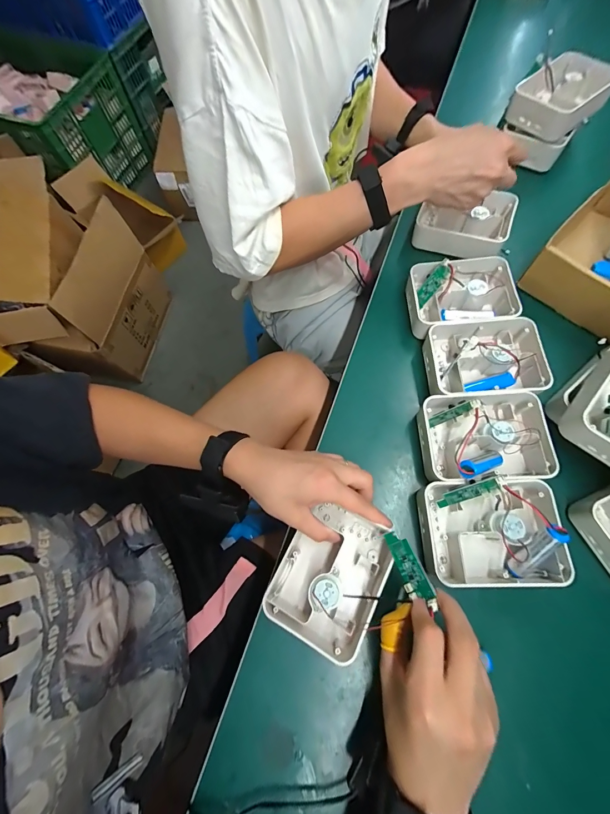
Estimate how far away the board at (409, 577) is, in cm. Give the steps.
Edge pixels: (388, 532), (433, 615)
Actual size ≈ 8.6 cm
Size in pixels = √((433 - 388)² + (615 - 532)²) = 94 px
Focal length ≈ 320 px
Distance from the camera = focal length × actual size / size in pixels = 320 × 8.6 / 94 = 29.3 cm
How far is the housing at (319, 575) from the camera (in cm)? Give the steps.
Edge pixels: (364, 518), (302, 641)
Actual size ≈ 14.3 cm
Size in pixels = √((364 - 302)² + (641 - 518)²) = 138 px
Distance from the camera = focal length × actual size / size in pixels = 320 × 14.3 / 138 = 33.2 cm
